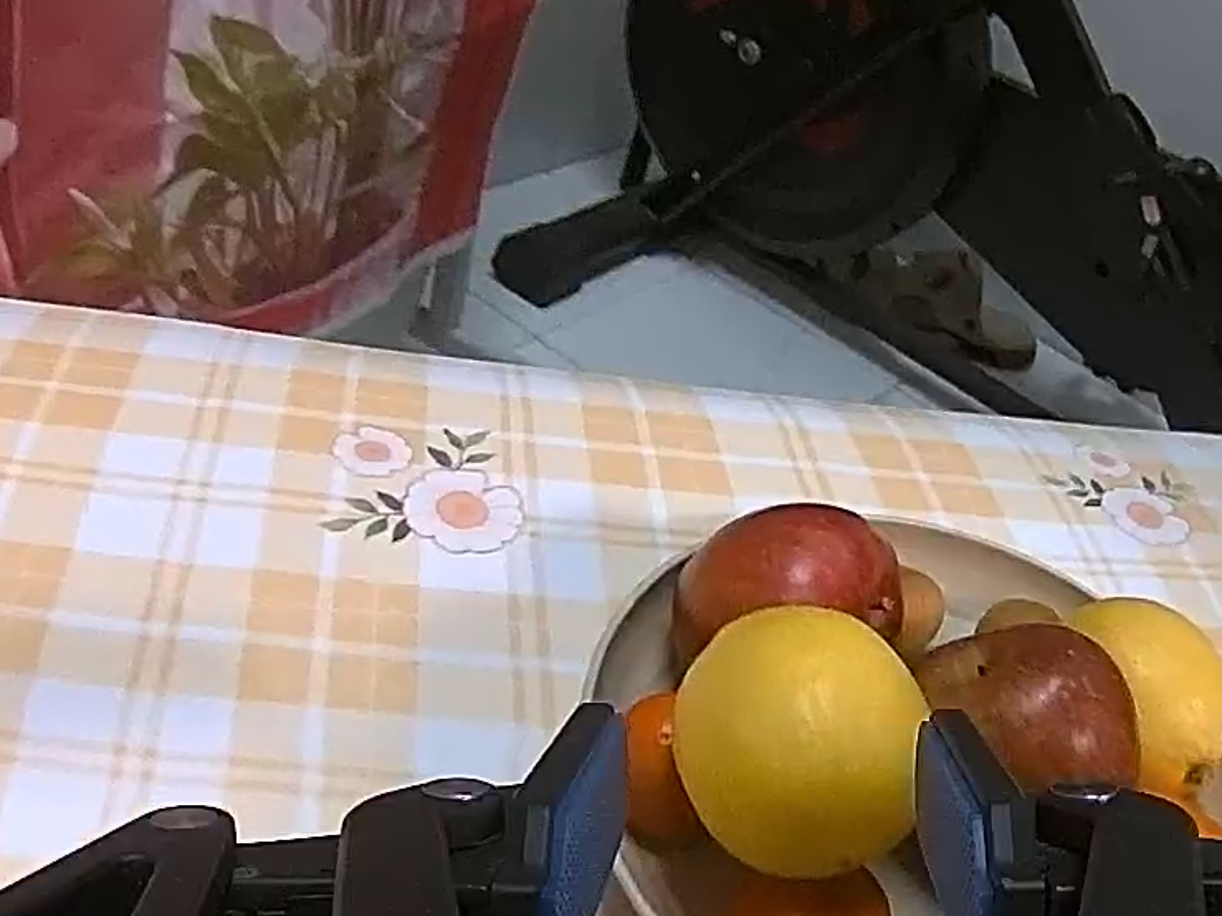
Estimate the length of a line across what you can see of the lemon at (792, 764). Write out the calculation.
Real size ≈ 5.9 cm
Edges: (776, 876), (816, 607)
Size in the image = √((816 − 776)² + (876 − 607)²) = 272 px
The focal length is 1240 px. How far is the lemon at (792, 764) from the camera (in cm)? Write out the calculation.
Depth = focal length × real size ÷ size in the image = 1240 × 5.9 ÷ 272 = 26.9 cm
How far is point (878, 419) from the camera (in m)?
0.498
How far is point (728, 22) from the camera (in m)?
1.380
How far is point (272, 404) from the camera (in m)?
0.397
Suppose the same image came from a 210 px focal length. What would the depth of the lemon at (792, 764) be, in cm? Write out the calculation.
Depth = focal length × real size ÷ size in the image = 210 × 5.9 ÷ 272 = 4.6 cm
